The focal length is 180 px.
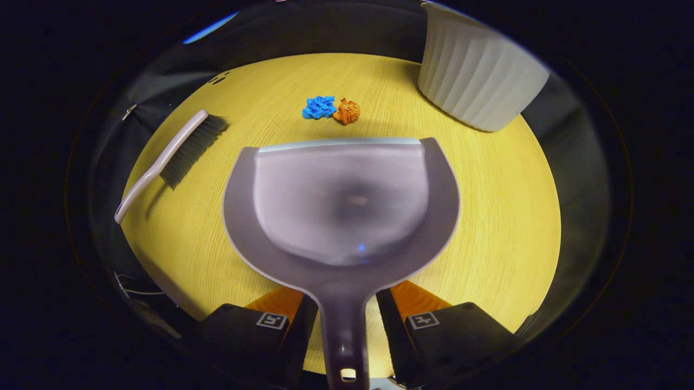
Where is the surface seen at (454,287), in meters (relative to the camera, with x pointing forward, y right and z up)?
(0.139, 0.115, -0.109)

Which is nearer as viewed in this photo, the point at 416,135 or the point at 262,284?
the point at 262,284

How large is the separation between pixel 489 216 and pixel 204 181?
0.390 meters

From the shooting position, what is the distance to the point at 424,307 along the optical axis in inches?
3.19

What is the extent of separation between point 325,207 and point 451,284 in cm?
16.5

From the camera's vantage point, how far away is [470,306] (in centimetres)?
6.2

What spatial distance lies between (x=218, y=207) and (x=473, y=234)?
0.309 m

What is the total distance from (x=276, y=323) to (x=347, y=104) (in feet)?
0.842

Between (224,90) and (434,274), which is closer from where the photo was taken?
(434,274)

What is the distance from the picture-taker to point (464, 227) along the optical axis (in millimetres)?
160

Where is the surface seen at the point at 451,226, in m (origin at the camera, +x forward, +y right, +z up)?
(0.126, 0.087, -0.026)

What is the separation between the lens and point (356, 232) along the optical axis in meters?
0.160

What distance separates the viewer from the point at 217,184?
7.19 inches

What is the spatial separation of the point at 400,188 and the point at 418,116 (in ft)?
0.461

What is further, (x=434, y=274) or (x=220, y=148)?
(x=220, y=148)

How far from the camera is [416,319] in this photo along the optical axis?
0.066 meters

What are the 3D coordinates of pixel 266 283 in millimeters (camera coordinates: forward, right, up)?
(144, -83, -97)

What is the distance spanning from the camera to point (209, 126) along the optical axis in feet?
0.649

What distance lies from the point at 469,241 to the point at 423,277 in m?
0.070

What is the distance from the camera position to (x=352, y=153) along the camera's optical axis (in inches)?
6.92

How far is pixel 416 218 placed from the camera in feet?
0.527
